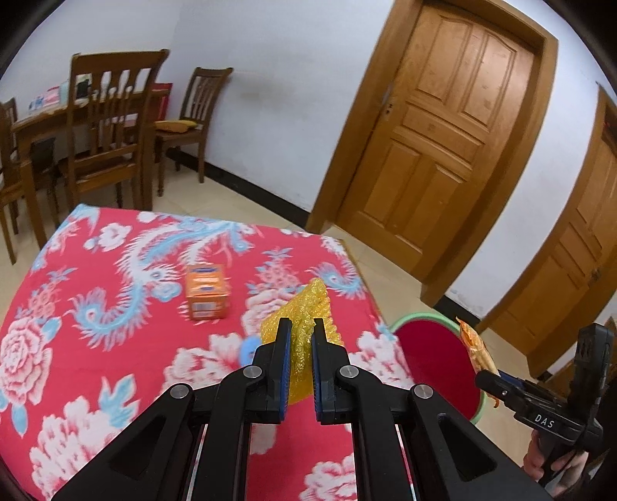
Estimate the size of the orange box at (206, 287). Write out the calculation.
True span ≈ 6.4 cm
Endpoints: (205, 263), (209, 320)
Span in the image = √((209 - 205)² + (320 - 263)²) = 57 px
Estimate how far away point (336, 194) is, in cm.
145.7
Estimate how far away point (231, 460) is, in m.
0.04
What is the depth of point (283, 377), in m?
0.08
